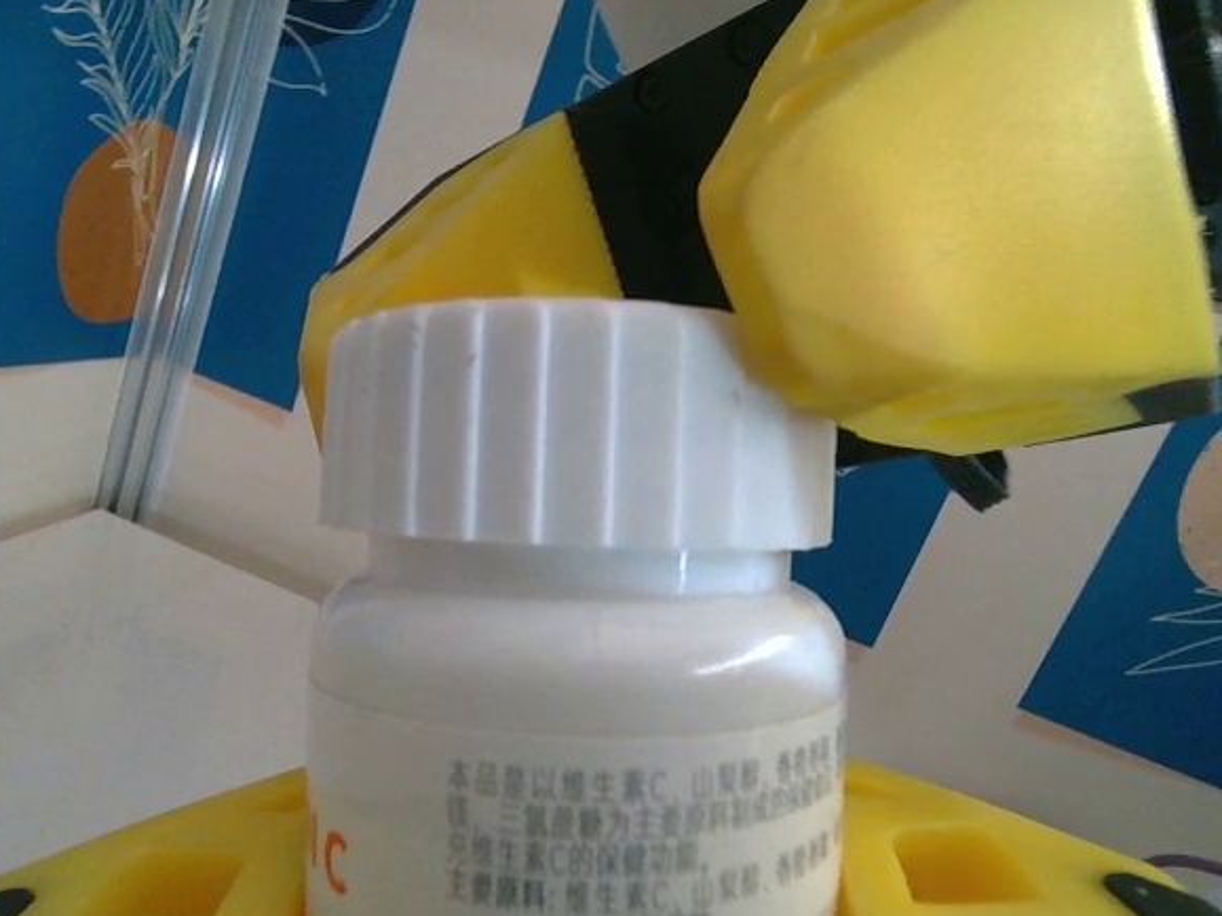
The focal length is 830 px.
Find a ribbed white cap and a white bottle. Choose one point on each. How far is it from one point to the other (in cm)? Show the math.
Ribbed white cap: pixel (581, 423), depth ≈ 5.4 cm
White bottle: pixel (577, 737), depth ≈ 4.9 cm
Difference across the image ≈ 1.9 cm
Depth difference = 5.4 - 4.9 = 0.5 cm
Straight-line distance = sqrt(difference across the image^2 + depth difference^2) = sqrt(1.9^2 + 0.5^2) = 2.0 cm
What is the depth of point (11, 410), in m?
0.59
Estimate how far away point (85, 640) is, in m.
0.53
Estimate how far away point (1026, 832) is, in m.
0.07
